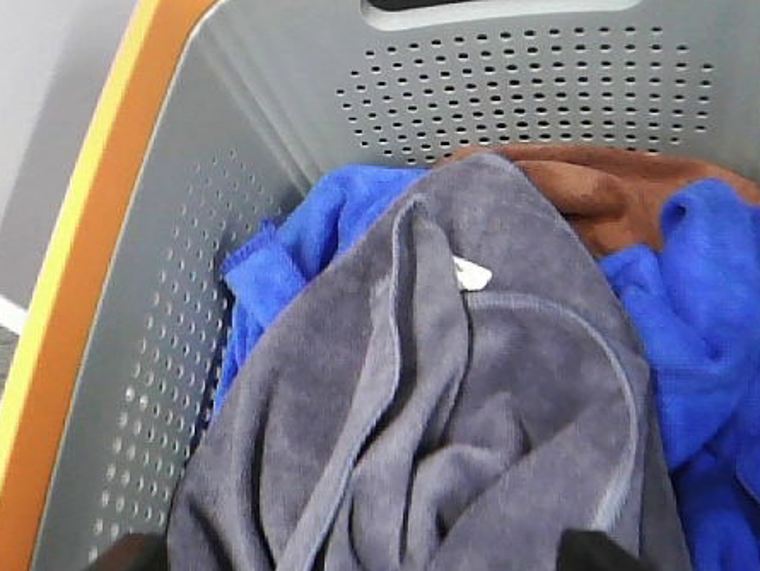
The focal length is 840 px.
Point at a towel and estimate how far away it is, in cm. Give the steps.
Location: (499, 375)
Opposite edges: (186, 469), (680, 535)
Apparent span = √((680 - 186)² + (535 - 469)²) = 498 px
Actual span ≈ 19.4 cm
Depth = focal length · actual span / apparent span = 840 · 19.4 / 498 = 32.7 cm
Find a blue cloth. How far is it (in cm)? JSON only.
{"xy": [738, 341], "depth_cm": 31.7}
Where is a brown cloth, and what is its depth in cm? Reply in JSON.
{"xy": [619, 178], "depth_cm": 40.4}
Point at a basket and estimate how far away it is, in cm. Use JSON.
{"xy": [533, 84], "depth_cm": 38.4}
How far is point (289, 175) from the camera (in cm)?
43.0
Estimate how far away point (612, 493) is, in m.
0.27
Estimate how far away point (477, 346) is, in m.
0.33
